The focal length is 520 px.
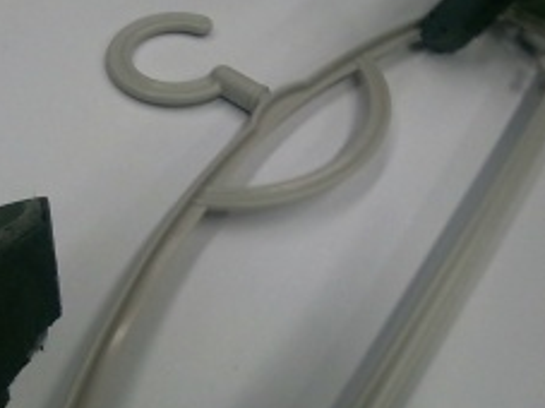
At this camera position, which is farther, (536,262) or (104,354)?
(536,262)

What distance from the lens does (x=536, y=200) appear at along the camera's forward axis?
0.232 meters

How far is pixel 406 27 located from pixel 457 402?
19.9 centimetres

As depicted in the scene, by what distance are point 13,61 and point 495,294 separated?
9.18 inches

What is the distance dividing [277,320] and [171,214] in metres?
0.057

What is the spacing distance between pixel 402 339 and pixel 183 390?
0.077 meters

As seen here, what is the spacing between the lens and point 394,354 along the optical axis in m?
0.183

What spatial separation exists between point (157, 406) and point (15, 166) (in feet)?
0.364

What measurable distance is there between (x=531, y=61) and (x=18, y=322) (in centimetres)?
29.7

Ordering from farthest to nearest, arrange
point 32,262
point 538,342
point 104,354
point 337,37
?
point 337,37 → point 538,342 → point 104,354 → point 32,262

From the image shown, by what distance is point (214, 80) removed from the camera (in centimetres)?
24.4

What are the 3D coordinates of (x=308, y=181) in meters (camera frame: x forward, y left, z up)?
(0.217, -0.015, 0.010)

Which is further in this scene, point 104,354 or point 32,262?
point 104,354

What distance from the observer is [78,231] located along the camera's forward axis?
0.633ft

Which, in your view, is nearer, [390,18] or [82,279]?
[82,279]

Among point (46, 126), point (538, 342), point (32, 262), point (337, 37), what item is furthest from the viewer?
point (337, 37)

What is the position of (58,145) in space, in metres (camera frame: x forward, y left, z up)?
(0.214, 0.089, 0.025)

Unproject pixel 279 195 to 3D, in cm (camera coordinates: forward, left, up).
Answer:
(21.1, -0.3, 0.4)

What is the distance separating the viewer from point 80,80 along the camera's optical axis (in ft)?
0.780

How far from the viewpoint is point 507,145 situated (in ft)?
0.818

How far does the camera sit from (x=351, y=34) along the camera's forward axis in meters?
0.284

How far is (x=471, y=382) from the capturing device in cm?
18.0

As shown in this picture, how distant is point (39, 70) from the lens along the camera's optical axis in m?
0.237
